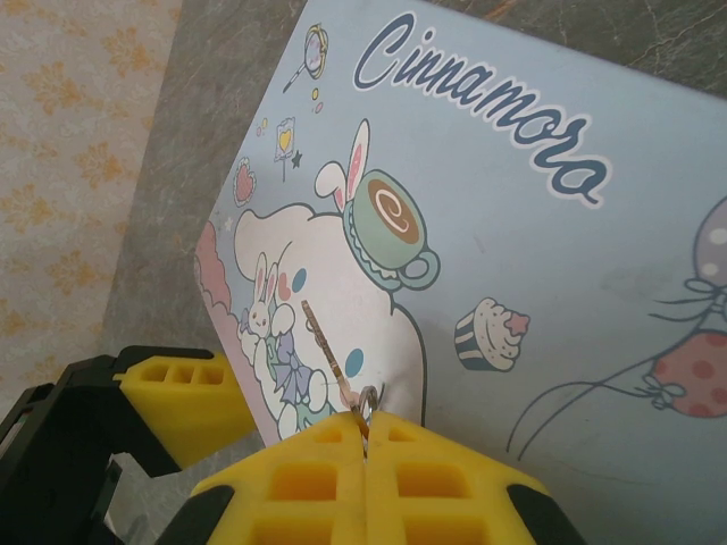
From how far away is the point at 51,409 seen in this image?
165 mm

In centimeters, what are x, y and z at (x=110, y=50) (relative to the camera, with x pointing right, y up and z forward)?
(-31.0, 26.3, 53.0)

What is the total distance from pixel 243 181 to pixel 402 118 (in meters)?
0.081

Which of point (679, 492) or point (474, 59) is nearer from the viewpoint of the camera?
point (679, 492)

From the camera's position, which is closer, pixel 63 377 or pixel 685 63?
pixel 685 63

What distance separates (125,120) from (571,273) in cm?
61.9

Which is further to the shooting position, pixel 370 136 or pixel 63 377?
pixel 63 377

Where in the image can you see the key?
[329,357]

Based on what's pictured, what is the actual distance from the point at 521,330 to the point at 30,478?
6.53 inches

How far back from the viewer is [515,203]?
0.292 feet

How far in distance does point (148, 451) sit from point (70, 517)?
0.127 feet

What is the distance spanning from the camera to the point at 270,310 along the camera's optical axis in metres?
0.144

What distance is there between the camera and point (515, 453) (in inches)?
3.29

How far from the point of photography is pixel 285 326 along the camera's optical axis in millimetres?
137

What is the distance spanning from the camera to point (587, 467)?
75 millimetres

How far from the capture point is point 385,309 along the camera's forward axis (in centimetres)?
10.9

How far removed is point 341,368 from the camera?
117 millimetres

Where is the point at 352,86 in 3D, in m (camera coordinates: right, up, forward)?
(-0.005, 0.054, 0.131)
